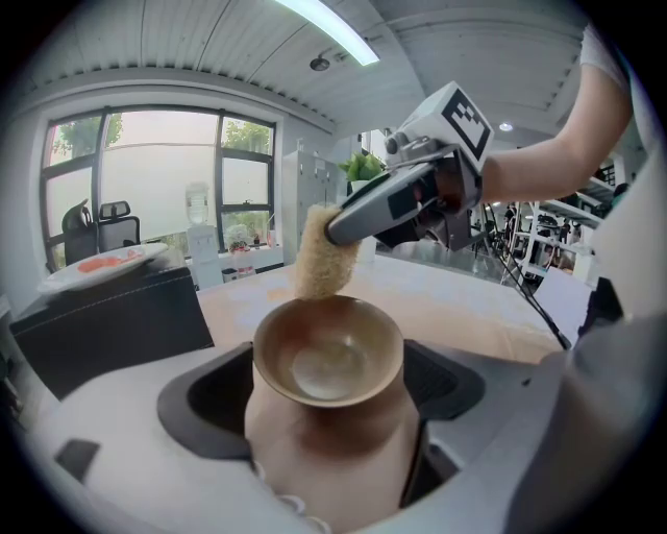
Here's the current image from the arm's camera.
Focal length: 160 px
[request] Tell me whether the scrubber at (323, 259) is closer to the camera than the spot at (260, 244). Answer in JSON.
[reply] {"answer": true}
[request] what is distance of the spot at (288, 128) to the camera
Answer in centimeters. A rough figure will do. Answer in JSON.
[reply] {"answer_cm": 211}
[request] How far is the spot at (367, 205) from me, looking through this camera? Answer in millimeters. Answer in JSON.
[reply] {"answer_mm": 113}
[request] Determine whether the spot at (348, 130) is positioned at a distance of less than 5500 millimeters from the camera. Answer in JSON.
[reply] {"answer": true}
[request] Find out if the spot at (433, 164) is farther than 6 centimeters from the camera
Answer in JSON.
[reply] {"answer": true}
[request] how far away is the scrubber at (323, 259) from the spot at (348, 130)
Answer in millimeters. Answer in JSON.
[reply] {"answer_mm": 3696}
